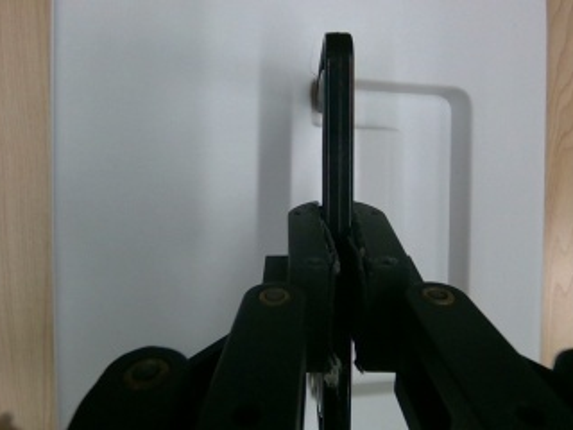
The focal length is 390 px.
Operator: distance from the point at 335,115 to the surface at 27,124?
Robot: 24.2 centimetres
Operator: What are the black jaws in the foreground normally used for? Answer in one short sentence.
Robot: They are used to grip and hold objects.
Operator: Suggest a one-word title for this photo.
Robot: Robotics
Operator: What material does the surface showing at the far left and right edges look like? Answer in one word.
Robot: Wood
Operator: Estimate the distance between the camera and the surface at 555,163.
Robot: 32.2 centimetres
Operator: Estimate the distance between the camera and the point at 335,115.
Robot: 9.0 centimetres
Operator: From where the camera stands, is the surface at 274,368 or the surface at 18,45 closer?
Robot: the surface at 274,368
